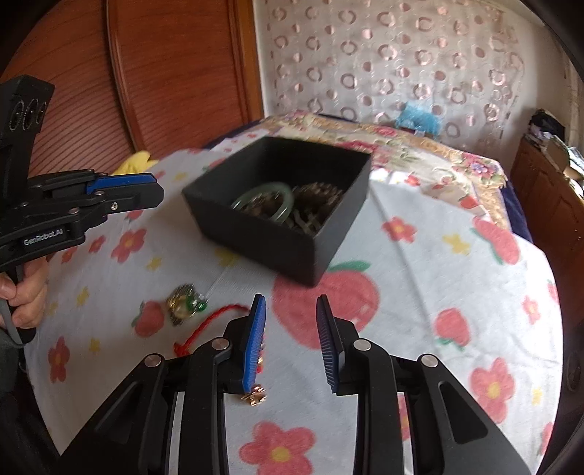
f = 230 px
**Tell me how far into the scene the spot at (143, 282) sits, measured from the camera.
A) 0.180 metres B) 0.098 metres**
A

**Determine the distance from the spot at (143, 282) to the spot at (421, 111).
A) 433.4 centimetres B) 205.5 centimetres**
B

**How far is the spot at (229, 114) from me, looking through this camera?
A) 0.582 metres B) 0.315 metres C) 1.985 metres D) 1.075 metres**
D

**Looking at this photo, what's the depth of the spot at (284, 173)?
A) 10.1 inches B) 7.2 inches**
A

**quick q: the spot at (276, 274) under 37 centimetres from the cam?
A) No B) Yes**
B

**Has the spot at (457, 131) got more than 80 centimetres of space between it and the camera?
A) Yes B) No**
A

